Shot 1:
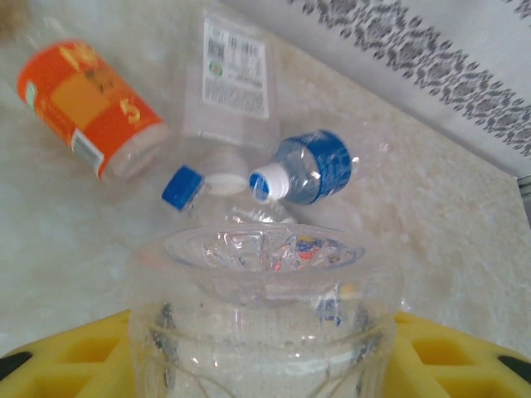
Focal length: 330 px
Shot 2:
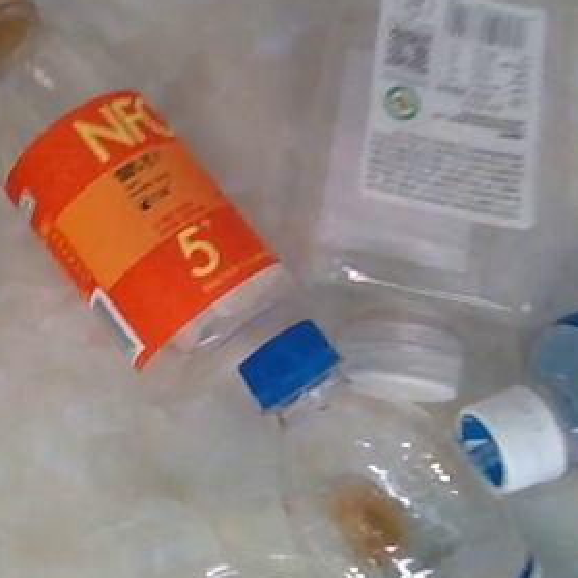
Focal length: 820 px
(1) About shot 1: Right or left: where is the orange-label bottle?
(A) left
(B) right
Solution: (A) left
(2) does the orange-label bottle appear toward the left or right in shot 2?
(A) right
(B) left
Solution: (B) left
